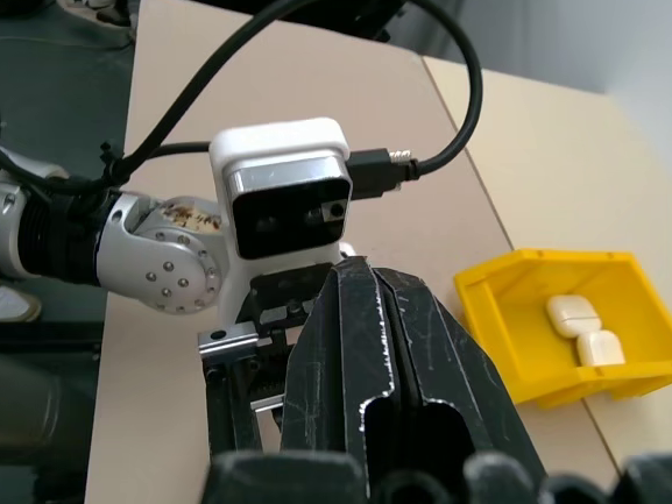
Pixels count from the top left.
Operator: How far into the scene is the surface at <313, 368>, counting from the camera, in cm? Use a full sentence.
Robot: In camera coordinates, the surface at <313, 368> has a depth of 6.5 centimeters.
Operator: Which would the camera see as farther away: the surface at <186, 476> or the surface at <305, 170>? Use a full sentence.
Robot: Between the surface at <305, 170> and the surface at <186, 476>, the one that lies farther from the camera is the surface at <186, 476>.
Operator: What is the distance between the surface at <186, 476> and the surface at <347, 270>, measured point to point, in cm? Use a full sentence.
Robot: Going straight from the surface at <186, 476> to the surface at <347, 270> covers 24.6 centimeters.
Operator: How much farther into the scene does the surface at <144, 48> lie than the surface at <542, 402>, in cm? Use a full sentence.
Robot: Measured from the camera, the surface at <144, 48> sits behind the surface at <542, 402> by 11.8 centimeters.
